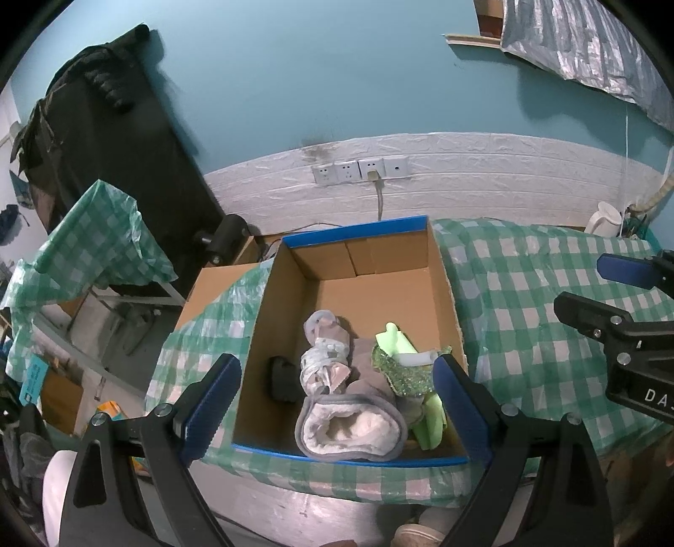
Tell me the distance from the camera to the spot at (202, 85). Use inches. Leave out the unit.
23.9
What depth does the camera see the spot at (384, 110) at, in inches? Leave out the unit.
24.9
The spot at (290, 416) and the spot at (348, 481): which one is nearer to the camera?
spot at (348, 481)
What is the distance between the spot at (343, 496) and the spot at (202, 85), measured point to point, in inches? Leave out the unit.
44.2
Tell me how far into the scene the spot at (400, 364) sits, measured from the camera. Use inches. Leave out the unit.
12.1
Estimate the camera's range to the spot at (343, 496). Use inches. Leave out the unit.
9.4
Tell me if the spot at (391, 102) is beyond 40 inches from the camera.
no
